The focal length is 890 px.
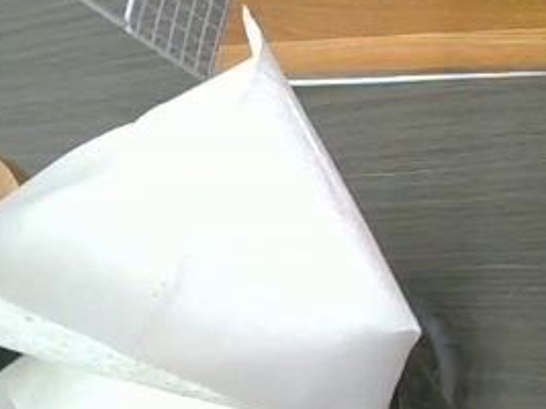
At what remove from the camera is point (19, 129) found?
679 mm

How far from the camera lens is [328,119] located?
51.3 centimetres

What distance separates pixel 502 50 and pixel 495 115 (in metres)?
0.033

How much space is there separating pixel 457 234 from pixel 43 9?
1.315 ft

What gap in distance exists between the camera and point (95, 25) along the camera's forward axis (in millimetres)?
662

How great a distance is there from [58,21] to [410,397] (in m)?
0.620

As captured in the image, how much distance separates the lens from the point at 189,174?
148mm

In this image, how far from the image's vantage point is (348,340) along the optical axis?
0.412 feet

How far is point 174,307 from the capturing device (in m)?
0.134

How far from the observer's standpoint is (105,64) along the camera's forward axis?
64.2 centimetres

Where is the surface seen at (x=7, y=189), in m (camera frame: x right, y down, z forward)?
(-0.119, -0.006, 0.423)

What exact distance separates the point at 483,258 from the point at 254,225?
12.21 inches

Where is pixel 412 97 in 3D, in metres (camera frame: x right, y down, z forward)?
(0.077, -0.058, 0.484)

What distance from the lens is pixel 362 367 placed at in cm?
12.1

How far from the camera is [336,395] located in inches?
4.54

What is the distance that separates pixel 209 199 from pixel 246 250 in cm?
1.1

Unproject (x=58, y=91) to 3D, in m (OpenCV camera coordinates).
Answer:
(-0.150, -0.080, 0.666)
